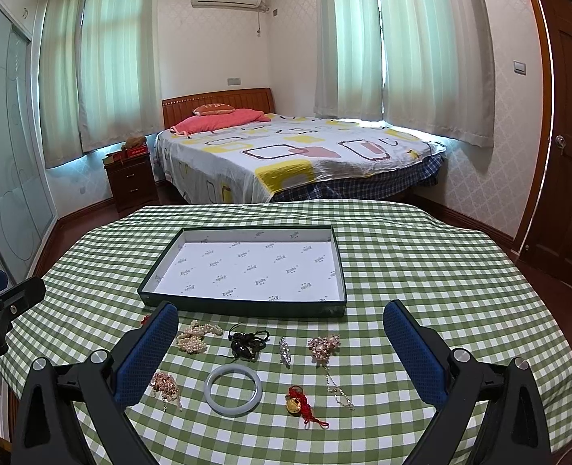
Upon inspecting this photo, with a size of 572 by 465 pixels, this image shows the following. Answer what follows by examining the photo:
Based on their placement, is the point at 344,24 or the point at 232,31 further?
the point at 232,31

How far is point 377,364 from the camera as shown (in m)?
0.27

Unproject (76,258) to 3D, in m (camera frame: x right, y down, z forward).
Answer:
(-0.558, 0.069, 0.485)

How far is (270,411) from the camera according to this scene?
0.22 meters

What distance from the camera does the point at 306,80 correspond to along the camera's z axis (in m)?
2.27

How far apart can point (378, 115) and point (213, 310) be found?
1.95 metres

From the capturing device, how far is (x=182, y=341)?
29.9 cm

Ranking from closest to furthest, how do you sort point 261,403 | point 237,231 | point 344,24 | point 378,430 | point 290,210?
1. point 378,430
2. point 261,403
3. point 237,231
4. point 290,210
5. point 344,24

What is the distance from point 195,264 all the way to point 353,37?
84.03 inches

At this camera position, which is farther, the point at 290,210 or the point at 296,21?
the point at 296,21

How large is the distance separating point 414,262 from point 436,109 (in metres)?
1.43

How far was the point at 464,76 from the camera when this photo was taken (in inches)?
40.59

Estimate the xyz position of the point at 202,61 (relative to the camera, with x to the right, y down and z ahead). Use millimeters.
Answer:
(-927, -1914, 2197)

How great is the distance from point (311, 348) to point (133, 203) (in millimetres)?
2328

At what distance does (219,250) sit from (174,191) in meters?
2.05

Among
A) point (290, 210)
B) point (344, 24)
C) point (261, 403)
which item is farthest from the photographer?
point (344, 24)

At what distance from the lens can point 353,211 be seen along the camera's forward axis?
674mm

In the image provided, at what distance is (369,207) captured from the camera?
0.69 meters

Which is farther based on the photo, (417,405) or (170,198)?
(170,198)

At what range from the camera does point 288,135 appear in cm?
140.1

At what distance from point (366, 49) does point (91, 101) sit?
2.49 meters

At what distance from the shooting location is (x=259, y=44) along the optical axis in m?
2.45

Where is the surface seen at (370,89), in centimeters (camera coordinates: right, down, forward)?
(67.4, -112.9, 166.0)
